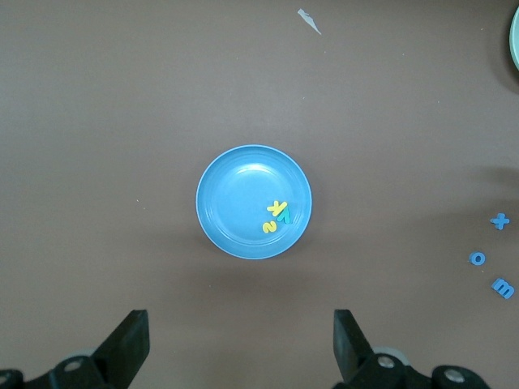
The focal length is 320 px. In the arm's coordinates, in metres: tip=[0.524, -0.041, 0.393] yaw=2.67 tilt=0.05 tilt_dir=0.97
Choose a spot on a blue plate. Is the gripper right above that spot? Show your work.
Blue plate: pixel (253, 194)
Going straight down, the gripper lands at: (257, 202)
Error right in the picture ≈ -0.008 m
Error up in the picture ≈ 0.015 m
Picture right, in the arm's axes = (cos(yaw), sin(yaw)) = (cos(2.67), sin(2.67)) = (-0.891, 0.454)
Picture up, in the arm's axes = (-sin(yaw), cos(yaw)) = (-0.454, -0.891)
Move = error right × picture right + error up × picture up = -0.008 × (-0.891, 0.454) + 0.015 × (-0.454, -0.891) = (0.000, -0.017) m
Target = tip + move = (0.524, -0.041) + (0.000, -0.017) = (0.524, -0.058) m
Distance to move = √(0.000² + (-0.017)²) = 0.017 m
Lined up (within 0.02 m)? 0.017 < 0.02, so yes
